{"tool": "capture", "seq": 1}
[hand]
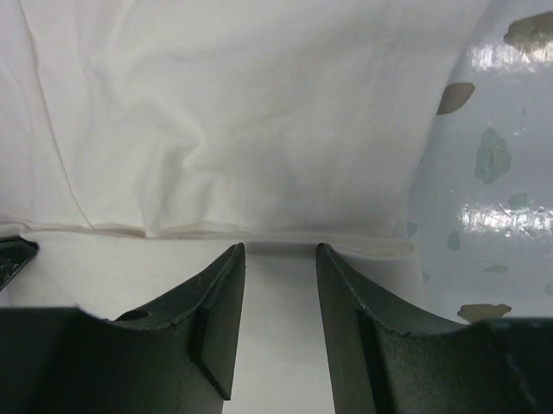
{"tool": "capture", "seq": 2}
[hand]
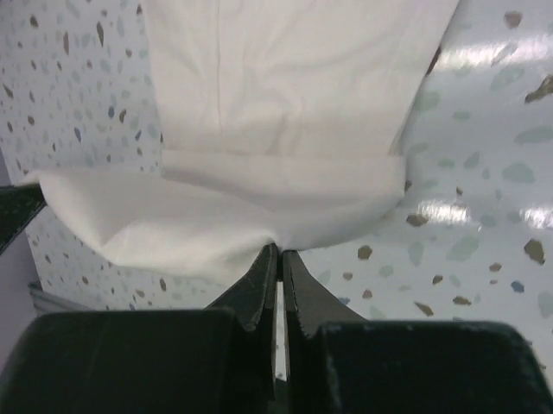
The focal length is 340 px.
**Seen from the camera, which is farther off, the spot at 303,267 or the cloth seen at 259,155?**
the cloth seen at 259,155

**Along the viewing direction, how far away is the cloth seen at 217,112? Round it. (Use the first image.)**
about 14 cm

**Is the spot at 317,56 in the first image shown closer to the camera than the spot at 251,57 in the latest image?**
yes

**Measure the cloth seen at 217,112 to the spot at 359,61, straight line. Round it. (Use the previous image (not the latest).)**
about 6 cm

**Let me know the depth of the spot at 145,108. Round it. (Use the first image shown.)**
about 16 cm

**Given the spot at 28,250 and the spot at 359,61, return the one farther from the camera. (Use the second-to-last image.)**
the spot at 28,250

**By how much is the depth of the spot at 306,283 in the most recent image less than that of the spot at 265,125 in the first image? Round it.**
4 cm

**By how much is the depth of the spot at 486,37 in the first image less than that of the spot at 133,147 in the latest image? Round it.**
32 cm

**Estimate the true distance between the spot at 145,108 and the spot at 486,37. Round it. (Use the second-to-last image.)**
about 14 cm

